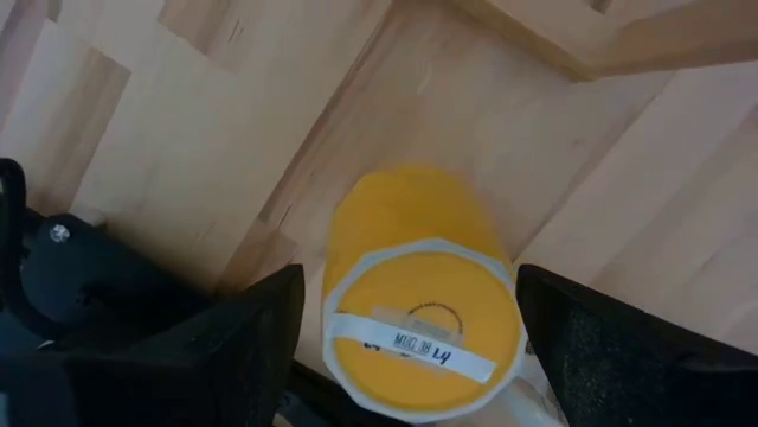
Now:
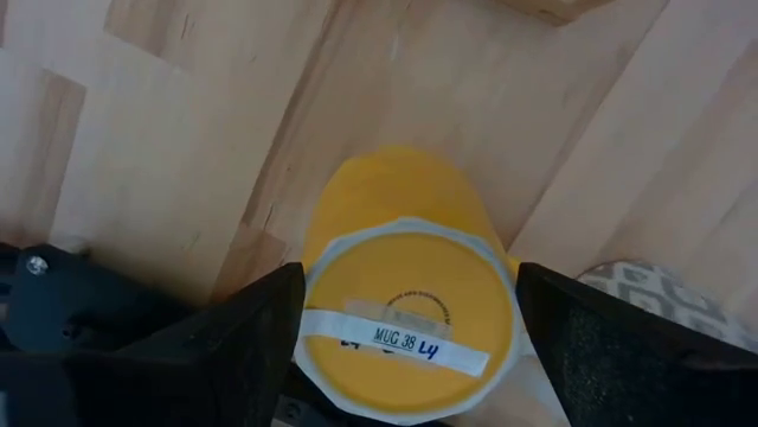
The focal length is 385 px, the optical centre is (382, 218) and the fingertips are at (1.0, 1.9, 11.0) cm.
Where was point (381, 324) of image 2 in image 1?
[402, 330]
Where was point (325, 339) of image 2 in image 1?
[350, 341]
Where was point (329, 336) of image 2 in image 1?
[354, 338]
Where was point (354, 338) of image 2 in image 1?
[376, 342]
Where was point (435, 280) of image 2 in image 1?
[453, 294]
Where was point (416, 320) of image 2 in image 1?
[432, 329]
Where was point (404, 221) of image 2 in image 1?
[430, 241]
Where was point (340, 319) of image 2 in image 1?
[365, 324]
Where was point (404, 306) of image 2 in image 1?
[423, 315]
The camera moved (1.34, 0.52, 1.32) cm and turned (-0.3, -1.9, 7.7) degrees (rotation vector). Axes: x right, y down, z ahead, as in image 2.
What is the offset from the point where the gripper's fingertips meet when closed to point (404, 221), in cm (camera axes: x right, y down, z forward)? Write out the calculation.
In image 1: (430, 241)
Lens distortion: small
Without the rotation = (430, 241) rotated by (0.3, 1.9, -7.7) degrees = (446, 232)
Disparity in x = 446 - 404 = 42 px
Pixels from centre = 446 - 382 = 64 px
Depth = (focal length · move right - pixels from centre · move ahead) / disparity = (385 · 1.34 - 64 · 1.32) / 42 = (515.9 - 84.48) / 42 = 431.42 / 42 = 10.3 cm
Right of the camera = (x - centre x) · depth / focal length = (404 - 382) · 10.3 / 385 = 0.6 cm
Down from the camera = (y - centre y) · depth / focal length = (221 - 218) · 10.3 / 385 = 0.1 cm
From the fingertips = (right, down, depth) - fingertips = (0.6, 0.1, 10.3) - (1.0, 1.9, 11.0) = (-0.4, -1.8, -0.7) cm
Would closing now pinch that exact spot? no
